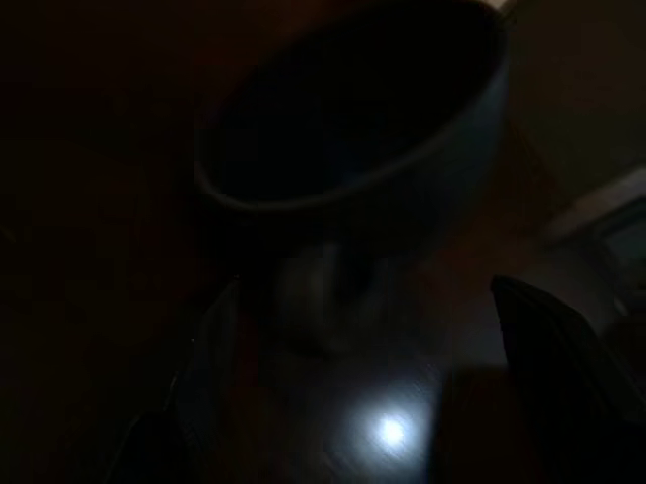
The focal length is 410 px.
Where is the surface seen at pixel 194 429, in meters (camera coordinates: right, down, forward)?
(-0.023, 0.034, 0.071)

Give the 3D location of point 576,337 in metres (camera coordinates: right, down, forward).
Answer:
(0.045, 0.018, 0.073)

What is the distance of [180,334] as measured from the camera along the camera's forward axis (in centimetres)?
7.7

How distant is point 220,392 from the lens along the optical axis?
8.6 cm

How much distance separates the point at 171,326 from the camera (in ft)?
0.26

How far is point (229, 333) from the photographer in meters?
0.10

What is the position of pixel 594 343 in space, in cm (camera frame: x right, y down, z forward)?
(4.7, 1.9, 7.1)

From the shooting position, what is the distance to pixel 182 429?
0.07 meters

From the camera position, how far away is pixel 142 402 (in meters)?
0.06

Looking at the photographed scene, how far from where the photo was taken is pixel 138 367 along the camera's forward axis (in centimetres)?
6.9

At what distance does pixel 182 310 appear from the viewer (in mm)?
83

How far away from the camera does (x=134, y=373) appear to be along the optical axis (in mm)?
68
